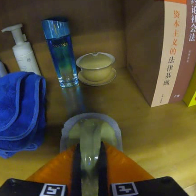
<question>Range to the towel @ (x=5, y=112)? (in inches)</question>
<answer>The towel @ (x=5, y=112) sits about 7.9in away.</answer>
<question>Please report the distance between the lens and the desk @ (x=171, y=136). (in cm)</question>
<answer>Close to 20.7cm.</answer>
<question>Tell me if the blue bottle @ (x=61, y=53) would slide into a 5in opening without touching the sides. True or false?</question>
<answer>true</answer>
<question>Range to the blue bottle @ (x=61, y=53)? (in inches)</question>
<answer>About 12.0in from the camera.</answer>
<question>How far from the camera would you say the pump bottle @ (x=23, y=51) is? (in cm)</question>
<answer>It's 31.2cm away.</answer>
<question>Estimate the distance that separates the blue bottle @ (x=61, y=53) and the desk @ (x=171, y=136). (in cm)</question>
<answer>Close to 28.7cm.</answer>
